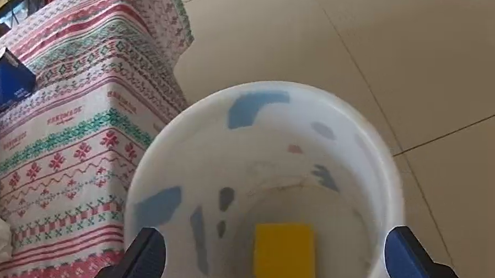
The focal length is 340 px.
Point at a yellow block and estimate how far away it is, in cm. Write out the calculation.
Position in the image: (285, 264)
Opposite edges: (252, 266), (316, 266)
Size in the image = 316 − 252 = 64 px
Physical size ≈ 6.5 cm
Depth = focal length × physical size ÷ size in the image = 340 × 6.5 ÷ 64 = 34.5 cm
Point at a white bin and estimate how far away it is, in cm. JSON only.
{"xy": [268, 217], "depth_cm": 38.5}
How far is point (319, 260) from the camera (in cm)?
35.8
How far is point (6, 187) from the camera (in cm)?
24.1
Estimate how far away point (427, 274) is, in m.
0.08
